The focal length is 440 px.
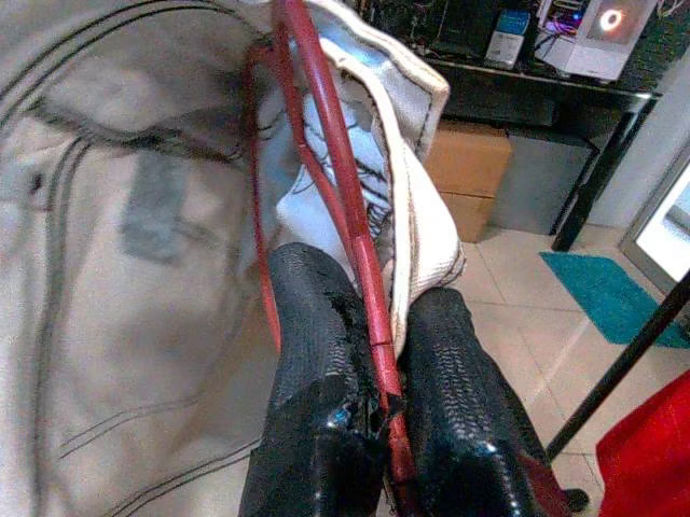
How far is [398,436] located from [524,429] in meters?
0.018

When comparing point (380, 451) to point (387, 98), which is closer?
point (380, 451)

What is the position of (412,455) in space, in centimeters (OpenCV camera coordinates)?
(1.0, 2.9, 6.2)

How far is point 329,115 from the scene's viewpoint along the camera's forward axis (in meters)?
0.078

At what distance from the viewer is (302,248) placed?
0.088 m

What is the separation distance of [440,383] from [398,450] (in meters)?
0.011

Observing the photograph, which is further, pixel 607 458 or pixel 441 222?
pixel 607 458

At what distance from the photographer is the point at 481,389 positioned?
63mm

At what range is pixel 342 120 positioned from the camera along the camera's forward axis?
0.258ft

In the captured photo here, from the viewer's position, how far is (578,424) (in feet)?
2.761

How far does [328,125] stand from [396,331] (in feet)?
0.126

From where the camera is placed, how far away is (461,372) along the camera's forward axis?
0.065 m

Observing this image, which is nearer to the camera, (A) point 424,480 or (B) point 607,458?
(A) point 424,480

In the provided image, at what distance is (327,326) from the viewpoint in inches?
2.67

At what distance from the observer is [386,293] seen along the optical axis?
0.080 meters

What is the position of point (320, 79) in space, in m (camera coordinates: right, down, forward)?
(-0.005, -0.032, 0.079)

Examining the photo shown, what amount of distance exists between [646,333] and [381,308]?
81.6 centimetres

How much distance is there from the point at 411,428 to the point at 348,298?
0.023 metres

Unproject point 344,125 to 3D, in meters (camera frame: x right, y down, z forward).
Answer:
(0.000, -0.023, 0.078)

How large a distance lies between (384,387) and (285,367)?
15 mm

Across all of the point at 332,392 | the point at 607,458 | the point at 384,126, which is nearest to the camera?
the point at 332,392

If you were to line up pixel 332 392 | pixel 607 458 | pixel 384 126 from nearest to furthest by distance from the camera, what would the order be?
pixel 332 392 < pixel 384 126 < pixel 607 458

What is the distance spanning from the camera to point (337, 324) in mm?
68
